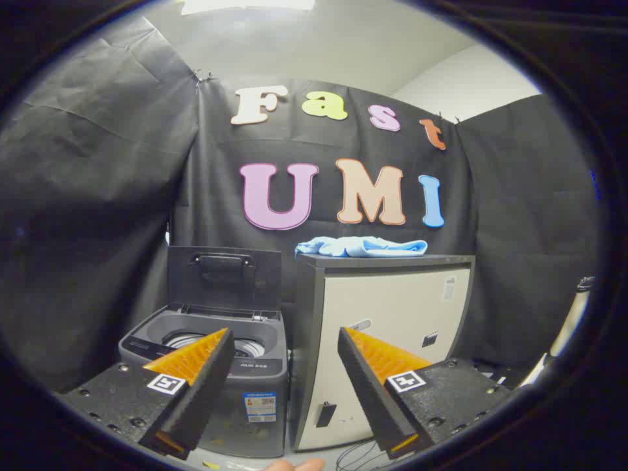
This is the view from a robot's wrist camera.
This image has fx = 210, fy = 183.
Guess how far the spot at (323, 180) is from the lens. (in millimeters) 832
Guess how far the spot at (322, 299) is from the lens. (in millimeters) 326
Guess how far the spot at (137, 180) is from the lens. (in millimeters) 457
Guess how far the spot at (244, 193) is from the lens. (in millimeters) 790
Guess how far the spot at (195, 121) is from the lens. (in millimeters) 701
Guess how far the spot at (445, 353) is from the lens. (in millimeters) 393
